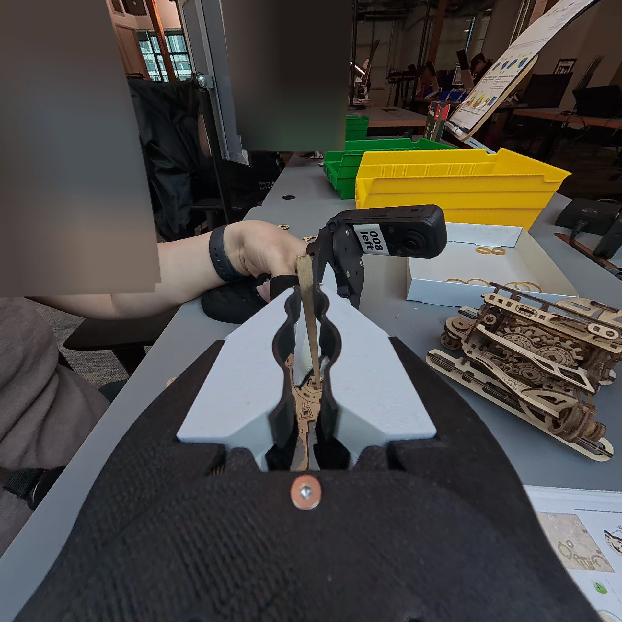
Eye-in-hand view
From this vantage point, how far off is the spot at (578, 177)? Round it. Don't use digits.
Two hundred ninety-three centimetres.

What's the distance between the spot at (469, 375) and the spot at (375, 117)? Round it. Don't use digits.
One hundred eighty-eight centimetres.

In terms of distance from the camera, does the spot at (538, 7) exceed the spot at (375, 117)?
Yes.

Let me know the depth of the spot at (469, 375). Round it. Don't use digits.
Twenty-two centimetres.

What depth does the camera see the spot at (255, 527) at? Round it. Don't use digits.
Five centimetres.

